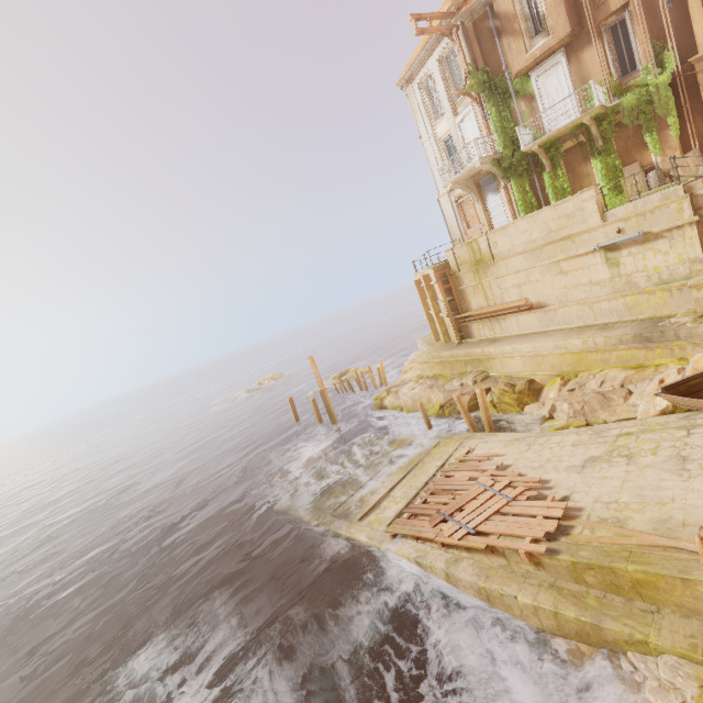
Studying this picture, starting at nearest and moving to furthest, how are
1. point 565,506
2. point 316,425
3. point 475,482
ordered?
1. point 565,506
2. point 475,482
3. point 316,425

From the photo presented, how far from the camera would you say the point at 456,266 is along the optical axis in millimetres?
20781

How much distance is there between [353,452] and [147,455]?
35860 mm

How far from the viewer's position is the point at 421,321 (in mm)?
66812

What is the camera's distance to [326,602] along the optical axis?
36.4 feet

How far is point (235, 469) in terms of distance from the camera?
2680 centimetres

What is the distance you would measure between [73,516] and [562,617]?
38079mm

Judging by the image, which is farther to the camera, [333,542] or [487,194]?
[487,194]

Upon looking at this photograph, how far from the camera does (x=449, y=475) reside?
43.1 ft

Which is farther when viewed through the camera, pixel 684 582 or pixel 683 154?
pixel 683 154

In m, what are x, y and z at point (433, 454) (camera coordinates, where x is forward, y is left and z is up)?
(15.69, -3.65, -4.58)

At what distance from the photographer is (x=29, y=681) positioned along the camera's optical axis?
12.9 meters

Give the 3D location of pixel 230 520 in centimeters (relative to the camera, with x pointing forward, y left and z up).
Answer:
(1922, 664, -922)

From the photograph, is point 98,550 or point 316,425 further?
point 316,425

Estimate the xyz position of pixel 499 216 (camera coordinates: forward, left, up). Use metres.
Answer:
(22.77, -9.57, 8.71)

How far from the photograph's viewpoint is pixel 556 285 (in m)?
16.6

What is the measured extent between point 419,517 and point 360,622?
3.42 meters

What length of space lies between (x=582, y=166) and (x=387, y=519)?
65.9 feet

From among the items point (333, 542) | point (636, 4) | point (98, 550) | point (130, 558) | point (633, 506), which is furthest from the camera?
point (98, 550)

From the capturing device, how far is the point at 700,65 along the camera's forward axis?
14.5 metres

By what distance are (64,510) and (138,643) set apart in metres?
29.3

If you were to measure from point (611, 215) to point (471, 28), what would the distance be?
14186 millimetres

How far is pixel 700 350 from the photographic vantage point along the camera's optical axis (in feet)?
38.3
